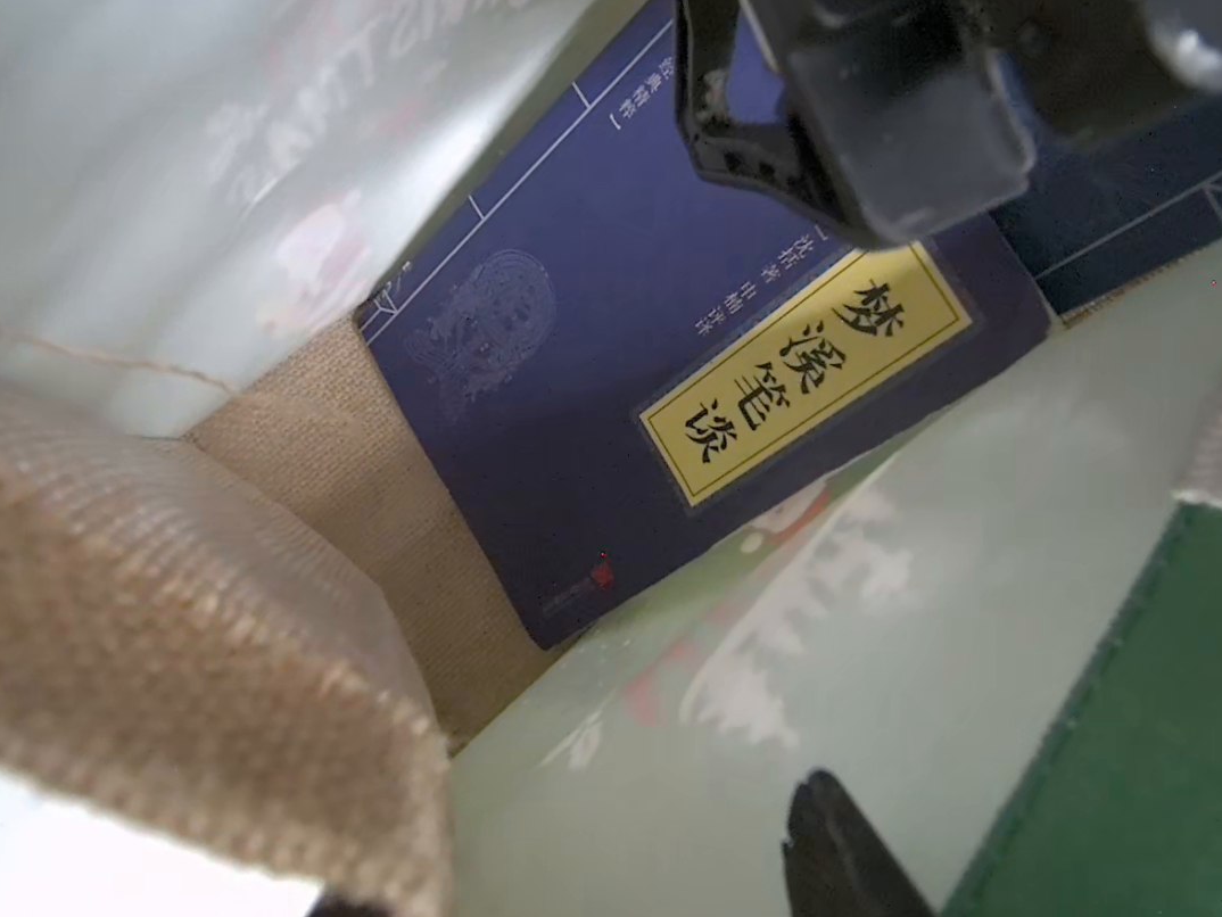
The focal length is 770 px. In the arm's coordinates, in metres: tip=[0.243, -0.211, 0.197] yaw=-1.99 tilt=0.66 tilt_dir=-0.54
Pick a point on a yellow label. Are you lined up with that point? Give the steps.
Yellow label: at (808, 373)
Where the gripper would land if it went straight down: (562, 628)
Gap right in the image ≈ 0.072 m
Gap up in the image ≈ 0.076 m
Image right, in the arm's axes = (cos(yaw), sin(yaw)) = (cos(-1.99), sin(-1.99)) = (-0.407, -0.913)
Image up, in the arm's axes = (-sin(yaw), cos(yaw)) = (0.913, -0.407)
Move = gap right · image right + gap up · image up = 0.072 · (-0.407, -0.913) + 0.076 · (0.913, -0.407) = (0.040, -0.097) m
New position = tip + move = (0.243, -0.211) + (0.040, -0.097) = (0.283, -0.308) m
Length of the move = √(0.040² + (-0.097)²) = 0.105 m
Lined up (within 0.02 m)? 0.105 ≥ 0.02, so no
